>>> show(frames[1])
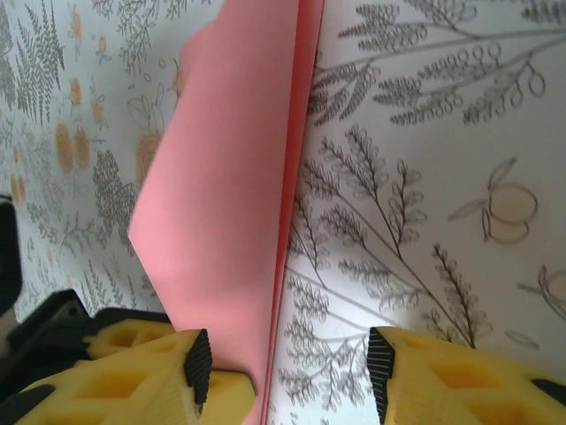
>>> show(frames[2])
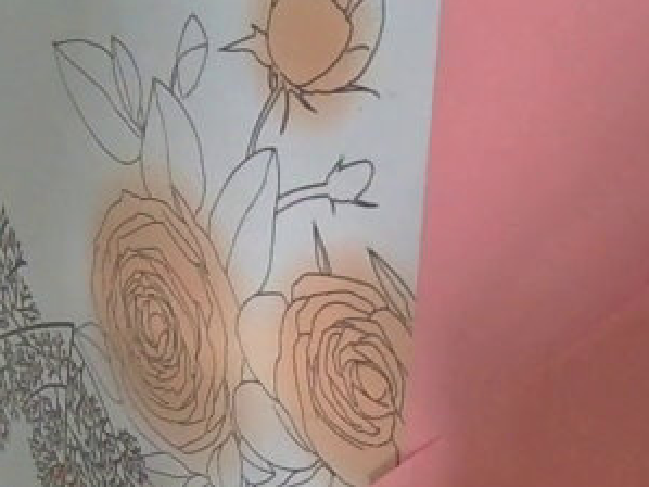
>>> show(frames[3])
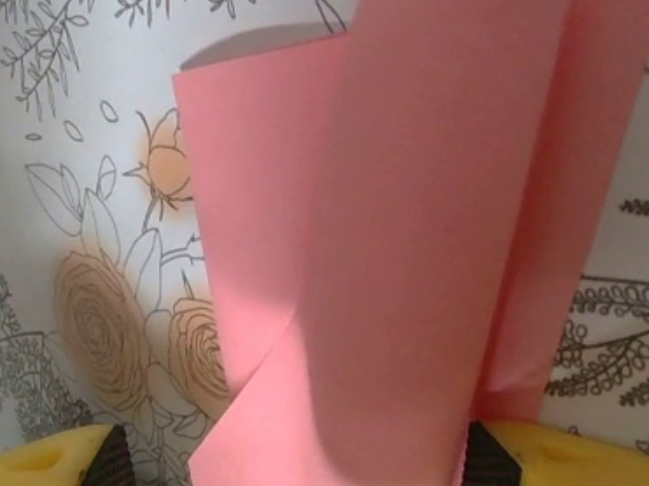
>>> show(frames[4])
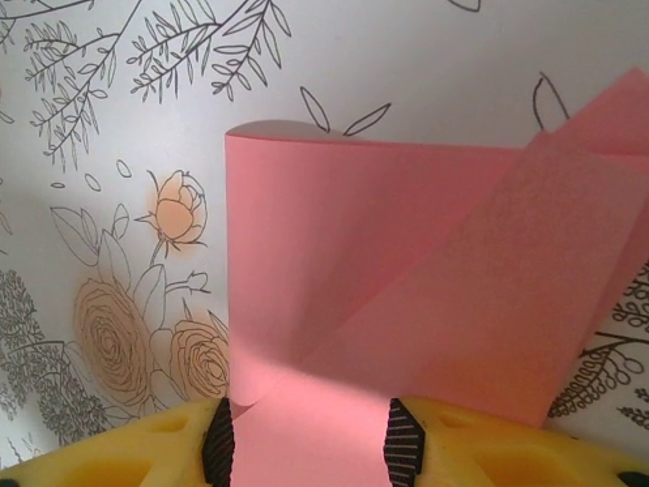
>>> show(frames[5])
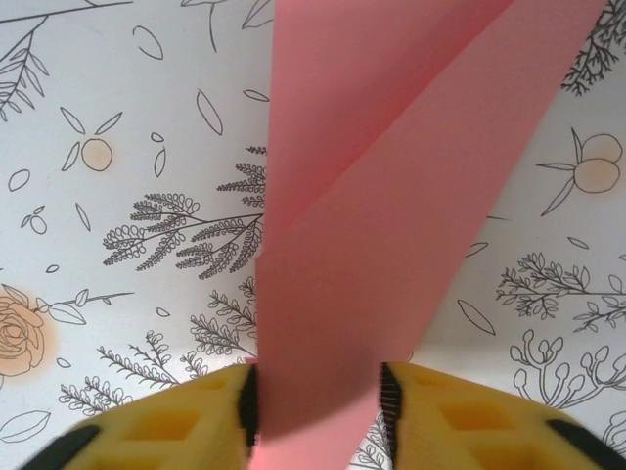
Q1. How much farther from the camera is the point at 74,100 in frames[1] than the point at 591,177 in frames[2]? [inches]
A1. 7.1 in

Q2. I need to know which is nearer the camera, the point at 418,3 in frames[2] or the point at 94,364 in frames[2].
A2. The point at 418,3 in frames[2]

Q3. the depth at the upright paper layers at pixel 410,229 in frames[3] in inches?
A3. 3.4 in

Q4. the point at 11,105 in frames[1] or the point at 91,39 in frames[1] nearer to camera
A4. The point at 91,39 in frames[1]

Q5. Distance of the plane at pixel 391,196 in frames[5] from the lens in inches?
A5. 3.7 in

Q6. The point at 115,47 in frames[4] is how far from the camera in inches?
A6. 4.6 in

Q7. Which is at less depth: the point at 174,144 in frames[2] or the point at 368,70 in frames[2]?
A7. The point at 368,70 in frames[2]

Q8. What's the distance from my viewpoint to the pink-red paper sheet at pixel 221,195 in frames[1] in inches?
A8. 4.3 in

